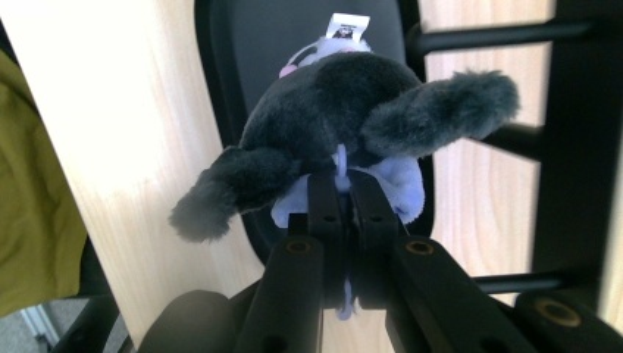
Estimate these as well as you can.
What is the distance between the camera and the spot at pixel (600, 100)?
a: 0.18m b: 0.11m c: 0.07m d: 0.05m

c: 0.07m

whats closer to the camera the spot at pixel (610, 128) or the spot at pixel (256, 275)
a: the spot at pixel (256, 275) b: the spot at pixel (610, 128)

b: the spot at pixel (610, 128)

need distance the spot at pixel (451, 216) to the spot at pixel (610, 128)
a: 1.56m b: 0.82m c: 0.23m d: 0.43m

c: 0.23m

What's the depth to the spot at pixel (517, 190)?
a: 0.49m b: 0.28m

b: 0.28m

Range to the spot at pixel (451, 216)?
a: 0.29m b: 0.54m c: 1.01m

a: 0.29m

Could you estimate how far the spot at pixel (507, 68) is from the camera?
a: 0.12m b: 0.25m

b: 0.25m

